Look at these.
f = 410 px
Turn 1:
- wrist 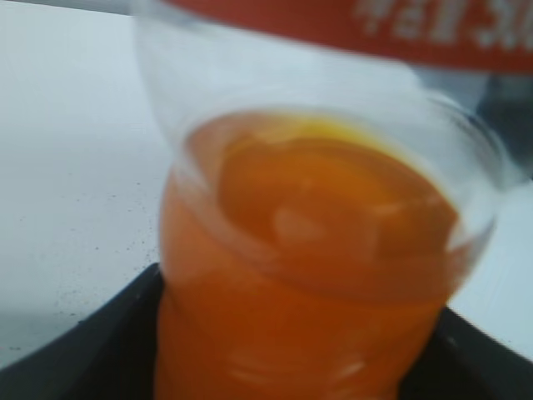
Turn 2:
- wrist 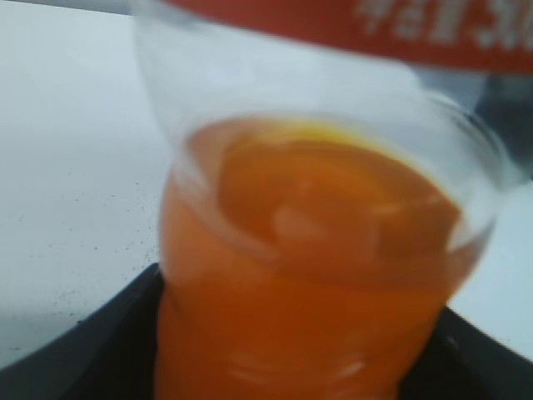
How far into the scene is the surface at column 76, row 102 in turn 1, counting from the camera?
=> 0.267 metres
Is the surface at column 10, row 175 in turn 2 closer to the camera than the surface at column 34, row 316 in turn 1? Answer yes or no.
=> No
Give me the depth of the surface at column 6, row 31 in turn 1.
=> 0.355 metres
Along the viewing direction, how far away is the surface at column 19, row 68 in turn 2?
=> 0.296 metres
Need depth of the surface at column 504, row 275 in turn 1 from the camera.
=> 0.192 metres
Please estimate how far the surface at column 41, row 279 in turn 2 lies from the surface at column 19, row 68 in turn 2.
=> 0.210 metres
